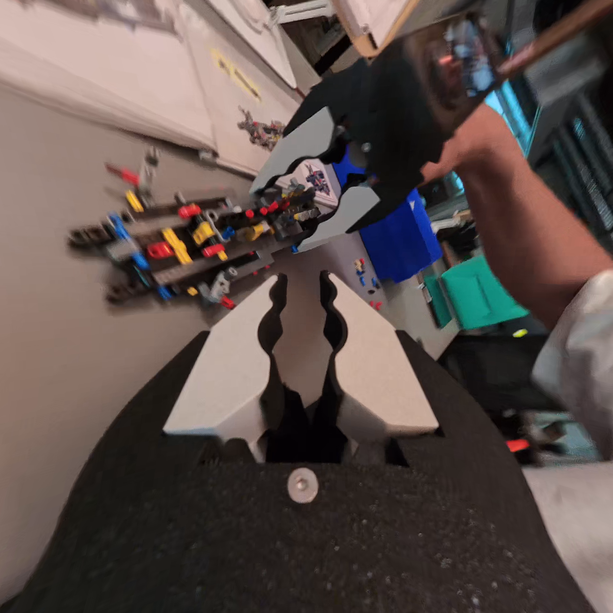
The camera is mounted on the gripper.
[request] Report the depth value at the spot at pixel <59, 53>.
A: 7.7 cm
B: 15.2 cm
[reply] B
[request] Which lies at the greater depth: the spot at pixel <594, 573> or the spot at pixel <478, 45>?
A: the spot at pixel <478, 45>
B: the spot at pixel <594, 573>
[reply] B
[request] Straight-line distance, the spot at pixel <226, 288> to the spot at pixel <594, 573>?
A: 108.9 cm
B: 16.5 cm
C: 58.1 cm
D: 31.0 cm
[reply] D
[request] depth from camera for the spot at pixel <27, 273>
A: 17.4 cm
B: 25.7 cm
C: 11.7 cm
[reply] C
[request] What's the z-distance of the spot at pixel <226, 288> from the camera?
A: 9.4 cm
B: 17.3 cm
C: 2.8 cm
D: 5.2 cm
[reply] B
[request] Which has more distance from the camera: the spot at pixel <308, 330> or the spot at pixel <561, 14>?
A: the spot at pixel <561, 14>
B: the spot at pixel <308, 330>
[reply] A
